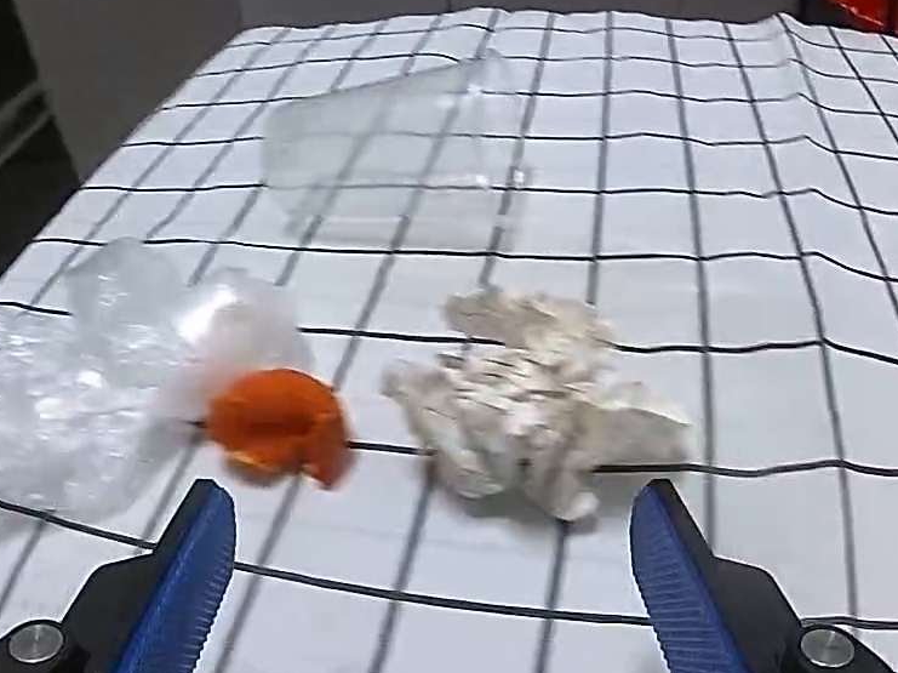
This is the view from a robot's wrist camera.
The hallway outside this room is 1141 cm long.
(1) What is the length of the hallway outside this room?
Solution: The hallway is 1141 cm long.
(2) Grasp planning: width of the orange peel at column 278, row 426?
Solution: 4 cm
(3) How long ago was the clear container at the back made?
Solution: The photo can't tell.
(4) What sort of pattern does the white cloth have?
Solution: It has a grid of dark crossing lines.
(5) How do the orange peel at column 278, row 426 and the crumpled white tissue at column 532, row 414 compare, which is closer to the camera?
Solution: the crumpled white tissue
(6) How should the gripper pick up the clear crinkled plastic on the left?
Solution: Pinch a raised fold of it gently and lift slowly, since it is soft and may slip.
